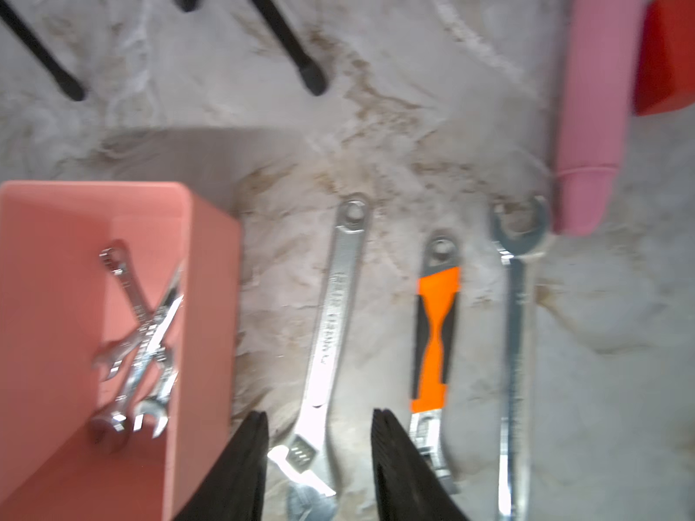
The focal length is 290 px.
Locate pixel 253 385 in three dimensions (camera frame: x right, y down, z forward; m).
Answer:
(-0.082, 0.100, 0.246)

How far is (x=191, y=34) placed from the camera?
25.7 centimetres

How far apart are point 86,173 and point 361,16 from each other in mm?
294

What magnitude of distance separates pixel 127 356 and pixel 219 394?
0.112m

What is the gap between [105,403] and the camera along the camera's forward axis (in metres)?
0.256

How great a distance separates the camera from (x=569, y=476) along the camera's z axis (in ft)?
0.713

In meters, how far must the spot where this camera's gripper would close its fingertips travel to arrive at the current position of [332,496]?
0.173

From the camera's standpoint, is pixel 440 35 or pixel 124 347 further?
pixel 124 347

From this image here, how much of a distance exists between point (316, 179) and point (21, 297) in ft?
0.789

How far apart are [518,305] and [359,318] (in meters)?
0.114

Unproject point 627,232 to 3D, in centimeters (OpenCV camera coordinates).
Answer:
(18.7, -1.8, 21.5)

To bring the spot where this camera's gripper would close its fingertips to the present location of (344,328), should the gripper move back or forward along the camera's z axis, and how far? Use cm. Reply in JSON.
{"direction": "forward", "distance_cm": 13.8}

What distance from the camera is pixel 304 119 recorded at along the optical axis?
24.3cm

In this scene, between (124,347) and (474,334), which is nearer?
(474,334)

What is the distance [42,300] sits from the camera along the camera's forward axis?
0.211 m

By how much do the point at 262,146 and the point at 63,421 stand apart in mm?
277

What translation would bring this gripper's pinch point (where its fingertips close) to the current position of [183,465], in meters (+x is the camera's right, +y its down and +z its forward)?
(-0.093, 0.068, 0.077)

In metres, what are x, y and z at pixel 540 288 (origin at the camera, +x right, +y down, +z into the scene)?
(0.136, 0.018, 0.221)

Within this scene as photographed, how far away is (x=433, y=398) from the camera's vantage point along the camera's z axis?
0.216 metres

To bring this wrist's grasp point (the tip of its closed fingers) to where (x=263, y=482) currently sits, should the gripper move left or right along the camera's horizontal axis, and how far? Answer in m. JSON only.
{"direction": "left", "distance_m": 0.018}

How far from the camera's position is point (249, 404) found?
0.246 meters

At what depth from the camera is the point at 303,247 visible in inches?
9.55

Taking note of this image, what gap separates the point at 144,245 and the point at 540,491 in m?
0.366

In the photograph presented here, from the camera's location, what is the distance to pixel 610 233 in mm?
216

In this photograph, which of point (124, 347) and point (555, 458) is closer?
point (555, 458)
